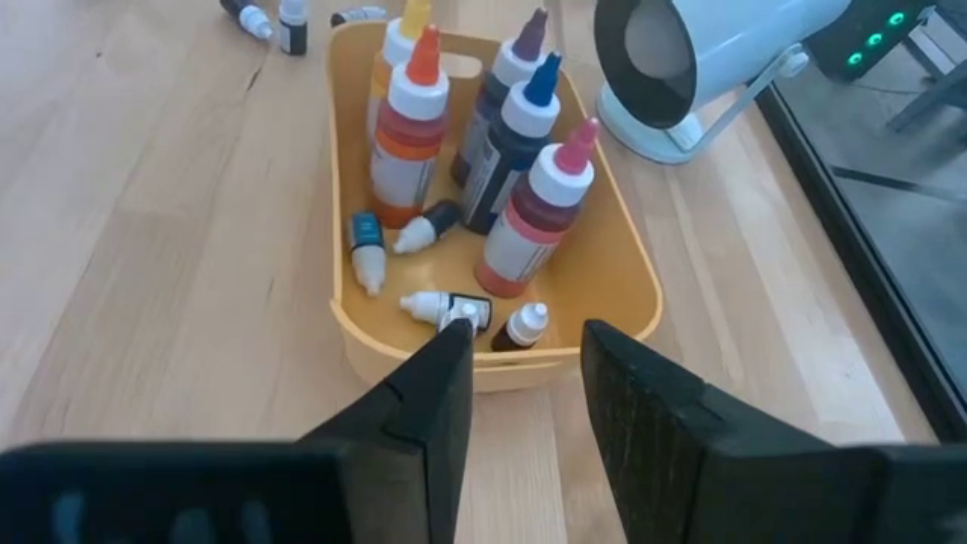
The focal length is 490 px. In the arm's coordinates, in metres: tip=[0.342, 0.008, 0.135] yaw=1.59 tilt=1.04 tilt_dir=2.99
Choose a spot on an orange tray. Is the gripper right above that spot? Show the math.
Orange tray: pixel (596, 281)
Going straight down, the gripper lands at: (415, 506)
Gap right in the image ≈ 0.079 m
Gap up in the image ≈ 0.107 m
Image right, in the arm's axes = (cos(yaw), sin(yaw)) = (cos(1.59), sin(1.59)) = (-0.019, 1.000)
Image up, in the arm's axes = (-sin(yaw), cos(yaw)) = (-1.000, -0.019)
Move = gap right * image right + gap up * image up = 0.079 * (-0.019, 1.000) + 0.107 * (-1.000, -0.019) = (-0.109, 0.077) m
Target = tip + move = (0.342, 0.008) + (-0.109, 0.077) = (0.233, 0.085) m
Length of the move = sqrt((-0.109)^2 + 0.077^2) = 0.133 m
Lined up (within 0.02 m)? 0.133 >= 0.02, so no
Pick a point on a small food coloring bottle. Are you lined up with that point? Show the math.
Small food coloring bottle: pixel (538, 216)
Going straight down, the gripper lands at: (415, 506)
Gap right in the image ≈ 0.035 m
Gap up in the image ≈ 0.114 m
Image right, in the arm's axes = (cos(yaw), sin(yaw)) = (cos(1.59), sin(1.59)) = (-0.019, 1.000)
Image up, in the arm's axes = (-sin(yaw), cos(yaw)) = (-1.000, -0.019)
Move = gap right * image right + gap up * image up = 0.035 * (-0.019, 1.000) + 0.114 * (-1.000, -0.019) = (-0.115, 0.033) m
Target = tip + move = (0.342, 0.008) + (-0.115, 0.033) = (0.227, 0.041) m
Length of the move = sqrt((-0.115)^2 + 0.033^2) = 0.120 m
Lined up (within 0.02 m)? 0.120 >= 0.02, so no
